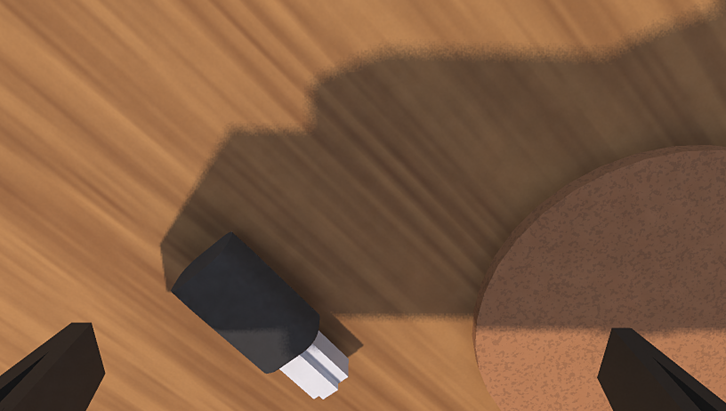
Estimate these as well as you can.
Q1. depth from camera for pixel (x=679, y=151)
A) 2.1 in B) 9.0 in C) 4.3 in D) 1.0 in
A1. C) 4.3 in

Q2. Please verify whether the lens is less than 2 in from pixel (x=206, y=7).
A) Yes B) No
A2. B) No

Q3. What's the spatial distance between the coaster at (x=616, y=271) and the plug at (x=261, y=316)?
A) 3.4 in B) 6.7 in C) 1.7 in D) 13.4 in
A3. A) 3.4 in

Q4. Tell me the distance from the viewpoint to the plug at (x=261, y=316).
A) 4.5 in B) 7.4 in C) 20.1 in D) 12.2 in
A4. A) 4.5 in

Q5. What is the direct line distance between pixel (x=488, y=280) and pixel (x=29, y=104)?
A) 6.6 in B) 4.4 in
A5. B) 4.4 in

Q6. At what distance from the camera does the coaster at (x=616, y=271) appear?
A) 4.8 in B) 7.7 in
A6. A) 4.8 in

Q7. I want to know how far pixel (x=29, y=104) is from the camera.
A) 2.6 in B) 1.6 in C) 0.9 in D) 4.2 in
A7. D) 4.2 in

